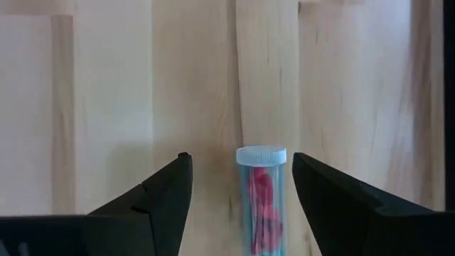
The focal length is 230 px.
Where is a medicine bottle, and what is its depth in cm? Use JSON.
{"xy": [261, 203], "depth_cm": 12.2}
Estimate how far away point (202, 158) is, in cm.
13.1
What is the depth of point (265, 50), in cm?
13.4
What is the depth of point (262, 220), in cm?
12.1
